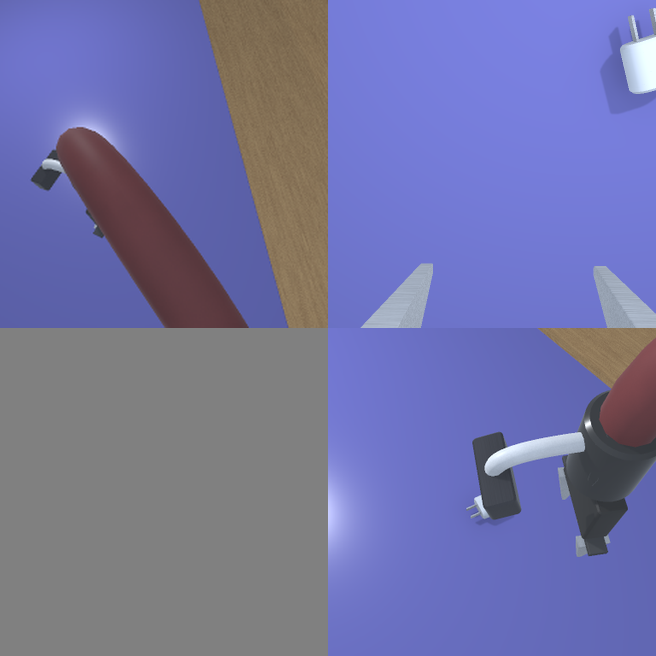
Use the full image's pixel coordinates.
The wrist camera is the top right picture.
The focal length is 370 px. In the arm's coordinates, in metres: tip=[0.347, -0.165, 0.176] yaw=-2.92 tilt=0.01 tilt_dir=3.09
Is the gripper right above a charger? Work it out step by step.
Charger: at (652, 58)
Spot straight below the gripper: (507, 167)
Offset right in the image: about 0.082 m
Offset up in the image: about 0.074 m
Image right, in the arm's axes = (cos(yaw), sin(yaw)) = (cos(-2.92), sin(-2.92)) = (-0.976, -0.220)
Image up, in the arm's axes = (-sin(yaw), cos(yaw)) = (0.220, -0.976)
Move = offset right * image right + offset up * image up = 0.082 * (-0.976, -0.220) + 0.074 * (0.220, -0.976) = (-0.064, -0.090) m
Goal = tip + move = (0.347, -0.165) + (-0.064, -0.090) = (0.283, -0.255) m
Length of the move = sqrt((-0.064)^2 + (-0.090)^2) = 0.110 m
Lined up (within 0.02 m)? 0.110 >= 0.02, so no
